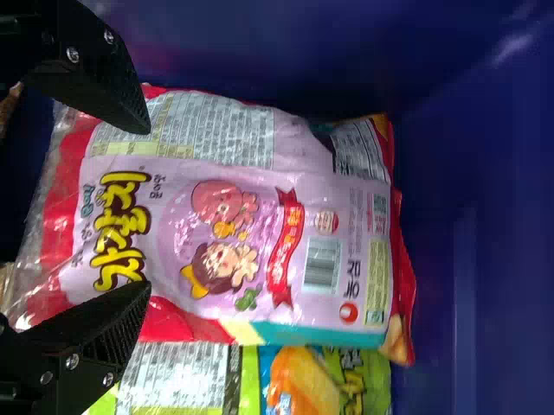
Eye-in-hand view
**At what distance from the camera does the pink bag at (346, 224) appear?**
19.5 centimeters

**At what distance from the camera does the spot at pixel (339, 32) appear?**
19.5 centimeters

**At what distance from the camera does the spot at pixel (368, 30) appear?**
19.2 centimeters

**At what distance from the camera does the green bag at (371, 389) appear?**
22.6 centimeters

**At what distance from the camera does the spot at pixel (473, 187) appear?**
19.4 centimeters

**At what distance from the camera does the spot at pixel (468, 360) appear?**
18.2 centimeters

